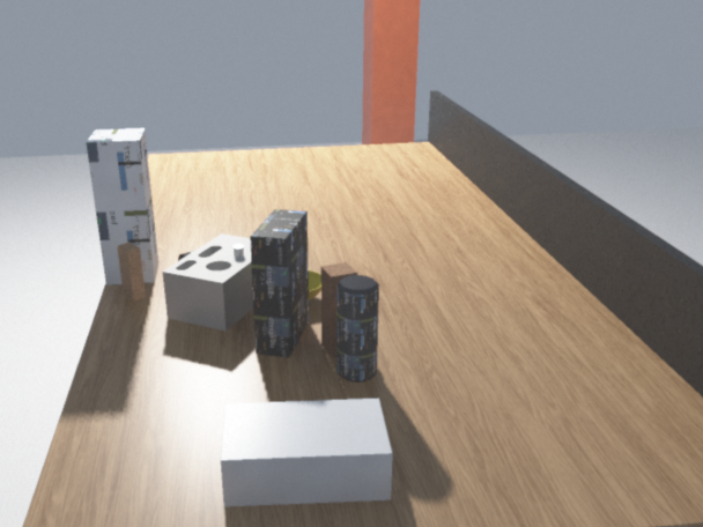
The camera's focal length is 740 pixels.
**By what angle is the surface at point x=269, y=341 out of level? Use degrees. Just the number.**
90

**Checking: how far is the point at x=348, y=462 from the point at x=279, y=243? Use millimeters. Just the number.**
328

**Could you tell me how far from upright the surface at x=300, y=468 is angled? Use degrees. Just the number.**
0

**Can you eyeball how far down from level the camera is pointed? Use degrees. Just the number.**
23

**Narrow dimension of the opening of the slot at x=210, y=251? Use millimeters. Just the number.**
23

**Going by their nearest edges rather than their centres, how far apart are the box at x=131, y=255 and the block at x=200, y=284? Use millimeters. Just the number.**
74

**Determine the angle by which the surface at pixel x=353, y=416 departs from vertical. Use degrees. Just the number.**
90

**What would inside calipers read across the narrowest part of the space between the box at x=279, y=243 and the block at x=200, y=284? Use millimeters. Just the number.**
53

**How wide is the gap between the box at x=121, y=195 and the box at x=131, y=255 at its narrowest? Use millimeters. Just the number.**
33

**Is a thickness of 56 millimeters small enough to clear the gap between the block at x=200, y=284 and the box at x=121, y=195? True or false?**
true

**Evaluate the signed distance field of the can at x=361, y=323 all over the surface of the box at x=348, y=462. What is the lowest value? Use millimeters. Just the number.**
123

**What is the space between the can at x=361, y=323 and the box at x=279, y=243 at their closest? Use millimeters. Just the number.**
74

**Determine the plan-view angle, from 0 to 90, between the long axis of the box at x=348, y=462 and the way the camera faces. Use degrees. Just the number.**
84

